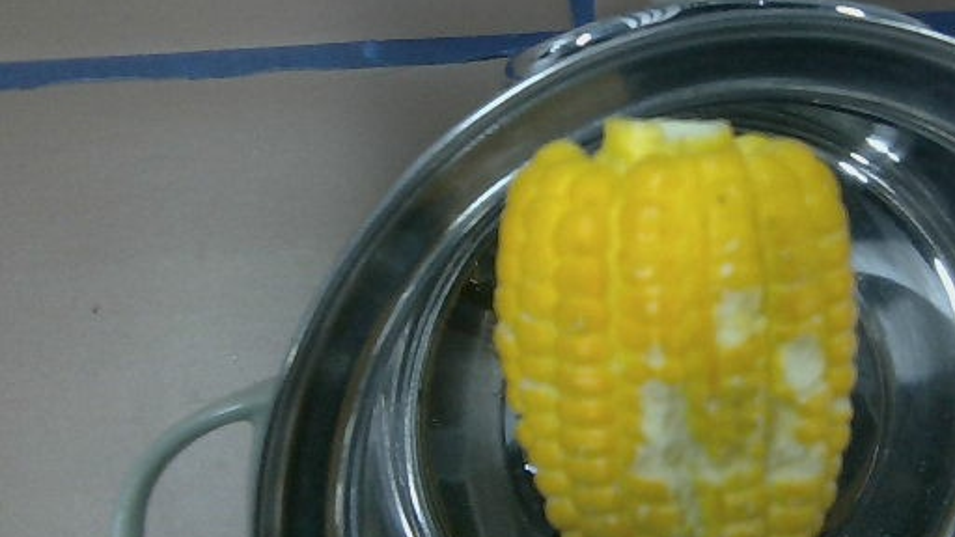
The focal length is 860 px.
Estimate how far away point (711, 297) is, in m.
0.12
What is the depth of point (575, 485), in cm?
12.5
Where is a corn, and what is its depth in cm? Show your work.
Position in the image: (674, 338)
Opposite edges: (508, 385), (851, 385)
Size in pixels = 851 - 508 = 343 px
True size ≈ 5.1 cm
Distance = focal length * true size / size in pixels = 860 * 5.1 / 343 = 12.8 cm
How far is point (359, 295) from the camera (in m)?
0.19
